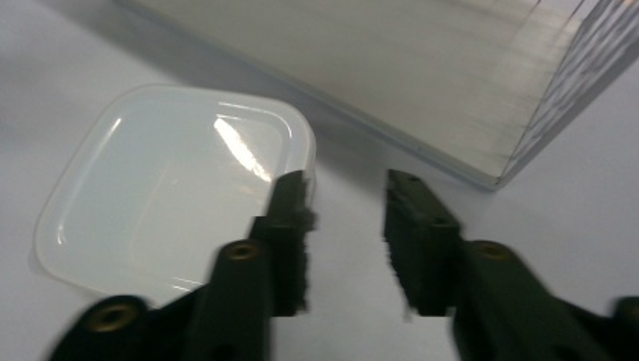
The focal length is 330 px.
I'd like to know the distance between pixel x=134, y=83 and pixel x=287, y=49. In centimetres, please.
13.6 centimetres or so.
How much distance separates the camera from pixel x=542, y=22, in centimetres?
Maybe 24.5 centimetres.
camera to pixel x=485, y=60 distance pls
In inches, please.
9.3 inches, roughly.
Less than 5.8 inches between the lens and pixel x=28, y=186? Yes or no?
No.
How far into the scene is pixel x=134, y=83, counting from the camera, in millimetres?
Somewhere near 280 millimetres.
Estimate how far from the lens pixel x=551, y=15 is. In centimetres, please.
About 24.7 centimetres from the camera.
